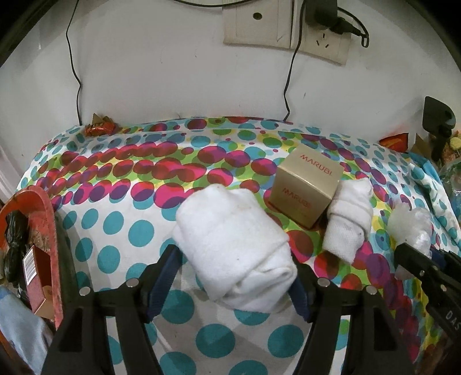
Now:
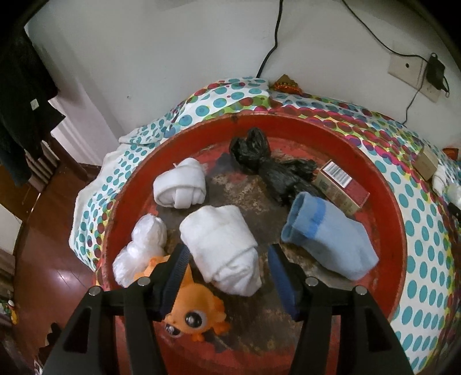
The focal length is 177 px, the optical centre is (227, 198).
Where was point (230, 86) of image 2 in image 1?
[46, 148]
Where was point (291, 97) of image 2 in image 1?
[92, 142]
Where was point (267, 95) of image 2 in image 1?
[62, 152]
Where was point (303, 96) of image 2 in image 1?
[111, 134]
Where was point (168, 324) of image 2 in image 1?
out of view
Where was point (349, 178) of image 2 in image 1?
[34, 273]
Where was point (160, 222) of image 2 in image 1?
out of view
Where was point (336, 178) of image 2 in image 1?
[27, 272]
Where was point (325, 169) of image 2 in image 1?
[24, 260]
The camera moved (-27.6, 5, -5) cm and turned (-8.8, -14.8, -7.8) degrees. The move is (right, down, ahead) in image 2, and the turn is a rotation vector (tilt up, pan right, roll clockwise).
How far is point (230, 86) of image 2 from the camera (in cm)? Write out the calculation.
In image 1: (46, 148)
Lens distortion: too large to triangulate
Estimated depth ≈ 29.9 cm
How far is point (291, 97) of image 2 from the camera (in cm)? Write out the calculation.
In image 1: (92, 142)
Lens distortion: too large to triangulate
Estimated depth ≈ 30.1 cm
